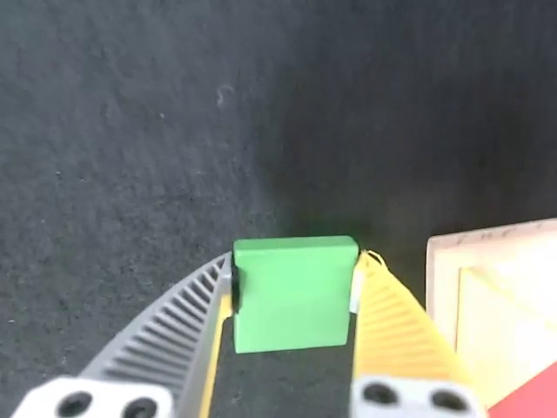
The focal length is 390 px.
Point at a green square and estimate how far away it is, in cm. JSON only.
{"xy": [294, 294], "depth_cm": 12.6}
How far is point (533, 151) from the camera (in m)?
0.128
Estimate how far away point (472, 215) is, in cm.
14.0
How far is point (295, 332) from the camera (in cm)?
13.2
